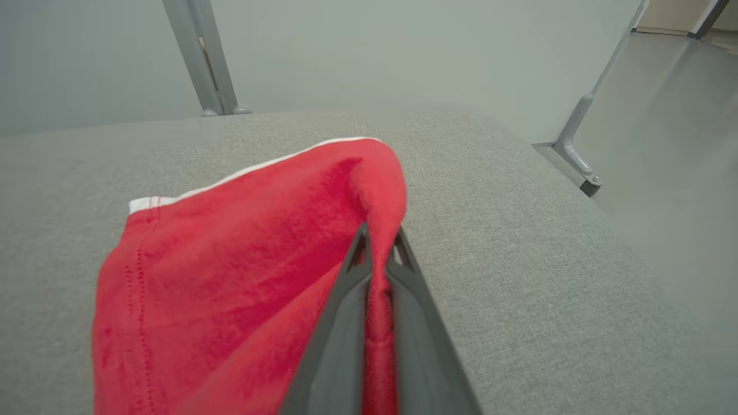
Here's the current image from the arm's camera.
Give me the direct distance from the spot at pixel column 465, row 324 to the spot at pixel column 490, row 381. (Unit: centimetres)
3.3 cm.
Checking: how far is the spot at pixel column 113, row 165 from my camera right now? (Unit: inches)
10.0 in.
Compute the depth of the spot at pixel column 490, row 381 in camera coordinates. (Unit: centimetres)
16.0 cm.
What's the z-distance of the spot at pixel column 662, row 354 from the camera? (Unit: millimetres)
178 mm.
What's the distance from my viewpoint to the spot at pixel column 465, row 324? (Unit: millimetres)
180 mm.
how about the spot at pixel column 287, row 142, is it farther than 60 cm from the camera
No.
